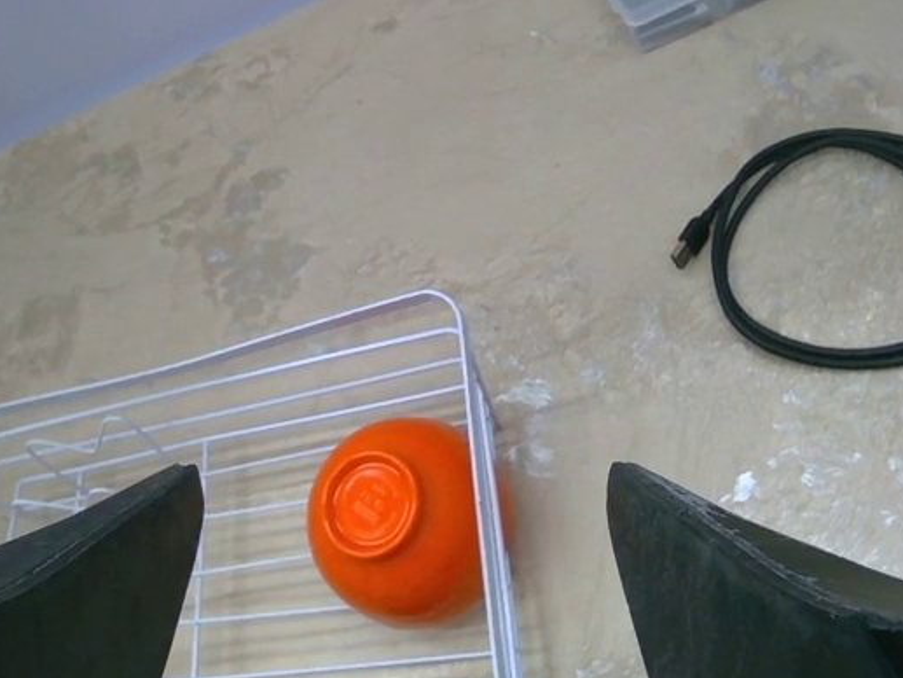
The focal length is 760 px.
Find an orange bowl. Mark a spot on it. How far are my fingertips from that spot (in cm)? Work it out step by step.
Where the fingertips would meet: at (398, 474), depth ~ 14.6 cm
Orange bowl: at (393, 523), depth ~ 35.9 cm
Forward = object depth - fingertip depth = 35.9 - 14.6 = 21.3 cm
Right of the fingertips ~ -0.5 cm
Down from the fingertips ~ 7.6 cm
Straight-line distance = sqrt(forward**2 + right**2 + down**2) = sqrt(21.3**2 + (-0.5)**2 + 7.6**2) = 22.6 cm
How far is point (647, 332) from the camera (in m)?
0.435
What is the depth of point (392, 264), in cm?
52.9
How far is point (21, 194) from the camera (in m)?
0.751
